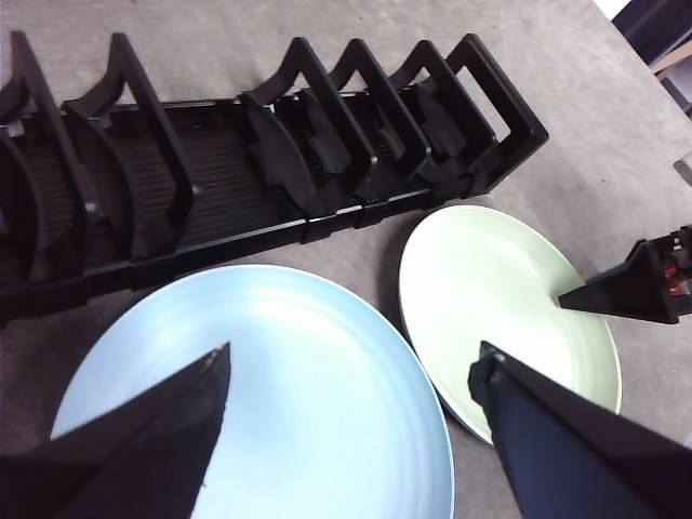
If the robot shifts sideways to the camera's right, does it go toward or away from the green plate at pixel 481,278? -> toward
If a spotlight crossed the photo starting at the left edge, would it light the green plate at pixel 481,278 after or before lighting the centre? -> after
